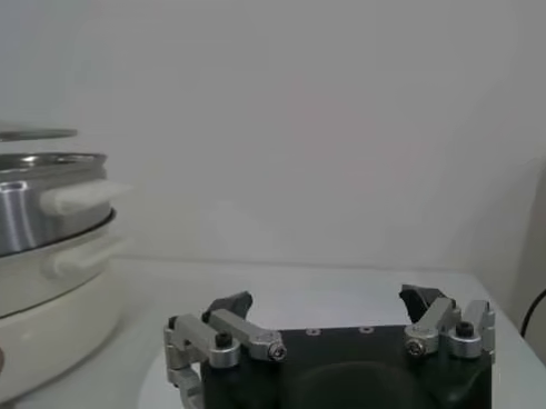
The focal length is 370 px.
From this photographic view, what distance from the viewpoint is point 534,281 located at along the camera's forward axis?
2.129ft

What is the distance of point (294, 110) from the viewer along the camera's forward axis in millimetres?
651

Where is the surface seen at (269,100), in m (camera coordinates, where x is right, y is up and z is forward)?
(-0.004, 0.184, 0.655)

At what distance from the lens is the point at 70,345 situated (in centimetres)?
41.9

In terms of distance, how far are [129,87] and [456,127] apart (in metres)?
0.59

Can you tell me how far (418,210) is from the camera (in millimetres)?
654

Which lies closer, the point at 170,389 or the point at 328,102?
the point at 170,389

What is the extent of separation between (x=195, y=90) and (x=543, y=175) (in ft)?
2.10

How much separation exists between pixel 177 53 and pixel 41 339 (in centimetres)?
49.1

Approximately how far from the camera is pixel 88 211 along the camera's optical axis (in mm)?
429

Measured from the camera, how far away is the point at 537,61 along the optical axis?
56.4cm

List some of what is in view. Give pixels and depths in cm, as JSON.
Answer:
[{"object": "steamer", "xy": [15, 210], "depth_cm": 36.4}]

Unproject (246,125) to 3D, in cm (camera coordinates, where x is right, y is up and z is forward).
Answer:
(-4.6, 14.3, 67.3)

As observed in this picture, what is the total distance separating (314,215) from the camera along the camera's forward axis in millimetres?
690

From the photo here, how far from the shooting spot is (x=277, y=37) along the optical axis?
62.7cm

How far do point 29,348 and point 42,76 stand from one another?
530 millimetres

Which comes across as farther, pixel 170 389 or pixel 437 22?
pixel 437 22

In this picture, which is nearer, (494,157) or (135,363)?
(135,363)
